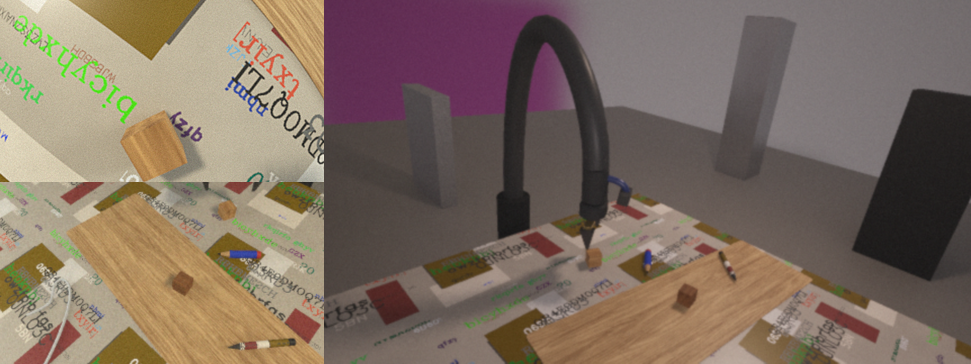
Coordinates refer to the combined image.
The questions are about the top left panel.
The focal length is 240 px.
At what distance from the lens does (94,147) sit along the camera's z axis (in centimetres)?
16.6

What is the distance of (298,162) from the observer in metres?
0.17

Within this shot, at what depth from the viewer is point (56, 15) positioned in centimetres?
15.5

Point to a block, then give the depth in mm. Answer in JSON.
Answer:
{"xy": [153, 146], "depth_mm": 136}

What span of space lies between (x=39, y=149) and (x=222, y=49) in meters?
0.15

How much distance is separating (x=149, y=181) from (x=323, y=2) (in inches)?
7.69

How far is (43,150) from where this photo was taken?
0.544ft

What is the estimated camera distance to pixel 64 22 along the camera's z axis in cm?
15.5

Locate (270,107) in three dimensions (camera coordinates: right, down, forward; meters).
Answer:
(0.079, 0.011, 0.164)

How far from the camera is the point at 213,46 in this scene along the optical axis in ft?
0.52

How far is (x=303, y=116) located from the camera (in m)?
0.17

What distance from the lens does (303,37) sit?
0.16 meters

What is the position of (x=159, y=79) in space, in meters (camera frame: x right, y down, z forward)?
(-0.002, -0.007, 0.161)
